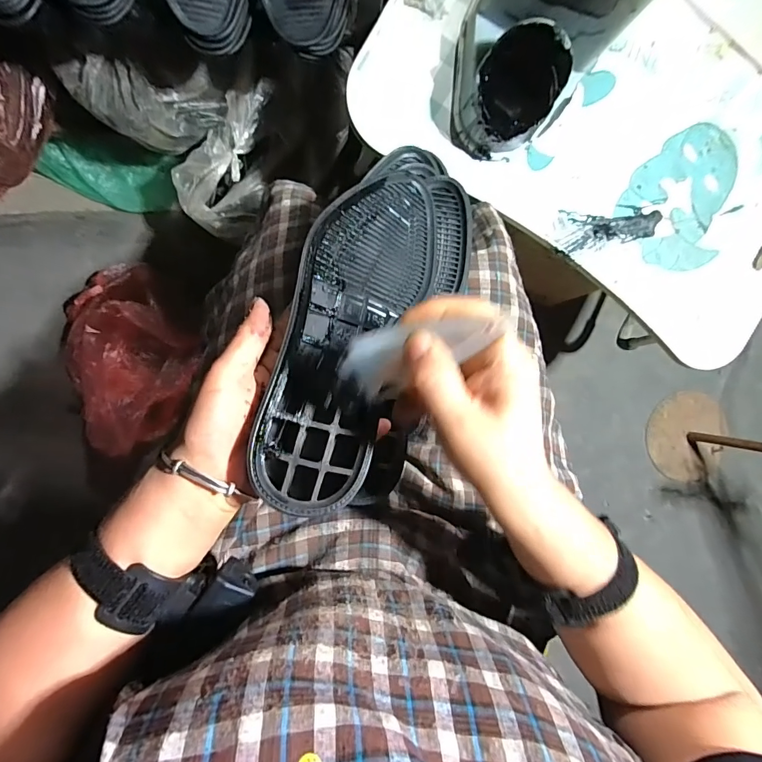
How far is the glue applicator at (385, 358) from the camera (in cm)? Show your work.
Endpoints: (356, 387), (502, 316)
Actual size ≈ 9.3 cm
Apparent size = √((502 - 356)² + (387 - 316)²) = 162 px
Focal length ≈ 410 px
Depth = focal length × actual size / apparent size = 410 × 9.3 / 162 = 23.5 cm
